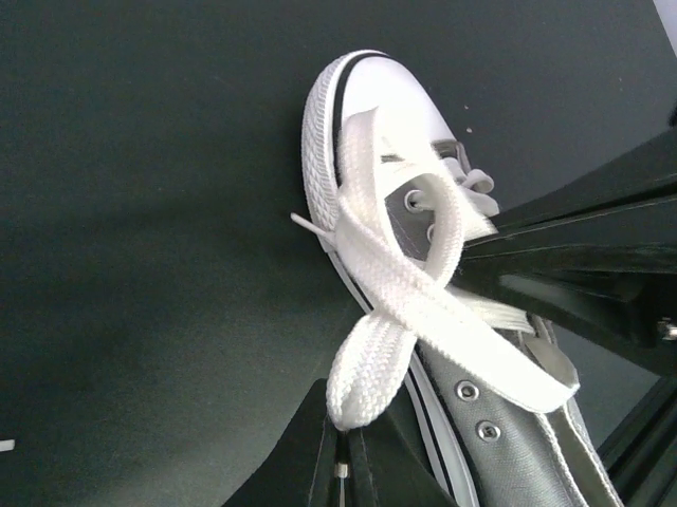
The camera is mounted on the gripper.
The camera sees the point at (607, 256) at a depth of 4.0 inches.
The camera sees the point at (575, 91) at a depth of 14.7 inches.
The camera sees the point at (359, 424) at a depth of 2.7 inches.
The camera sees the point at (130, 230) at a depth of 5.9 inches.
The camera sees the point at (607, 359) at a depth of 11.8 inches.
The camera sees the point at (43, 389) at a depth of 5.0 inches.
